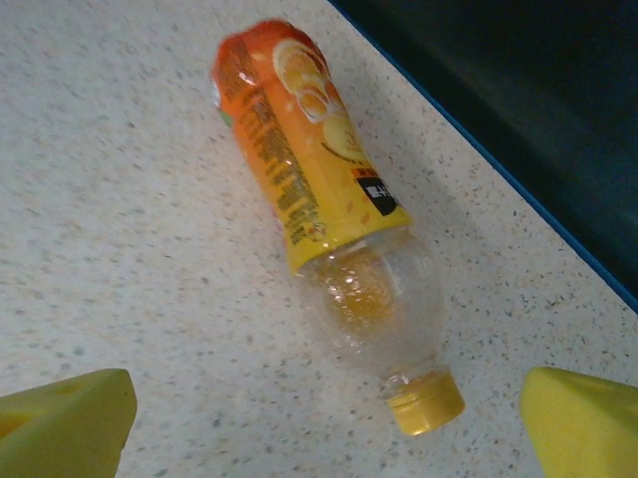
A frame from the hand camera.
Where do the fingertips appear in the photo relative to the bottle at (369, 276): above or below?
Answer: In the photo, the fingertips are below the bottle at (369, 276).
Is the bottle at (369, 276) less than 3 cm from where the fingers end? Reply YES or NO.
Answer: NO
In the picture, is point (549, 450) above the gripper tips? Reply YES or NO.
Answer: NO.
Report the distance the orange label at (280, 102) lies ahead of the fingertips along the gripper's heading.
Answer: Something like 12 cm.
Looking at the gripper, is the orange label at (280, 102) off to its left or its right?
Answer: left
